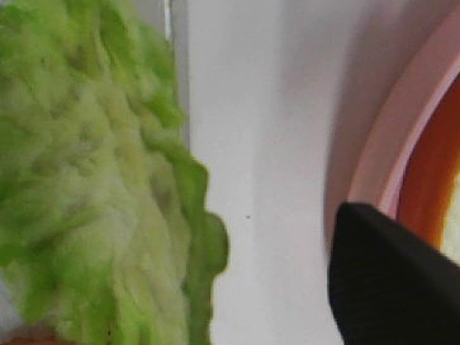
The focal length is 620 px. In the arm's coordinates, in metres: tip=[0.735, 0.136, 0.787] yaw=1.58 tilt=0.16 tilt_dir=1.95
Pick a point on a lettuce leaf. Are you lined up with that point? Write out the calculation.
Lettuce leaf: at (77, 178)
Where the gripper would land: (125, 204)
Error right in the picture ≈ -0.008 m
Error up in the picture ≈ -0.004 m
Picture right, in the arm's axes = (cos(yaw), sin(yaw)) = (cos(1.58), sin(1.58)) = (-0.009, 1.000)
Picture up, in the arm's axes = (-sin(yaw), cos(yaw)) = (-1.000, -0.009)
Move = error right × picture right + error up × picture up = -0.008 × (-0.009, 1.000) + (-0.004) × (-1.000, -0.009) = (0.004, -0.008) m
Target = tip + move = (0.735, 0.136) + (0.004, -0.008) = (0.739, 0.128) m
Distance to move = √(0.004² + (-0.008)²) = 0.009 m
Lined up (within 0.02 m)? 0.009 < 0.02, so yes
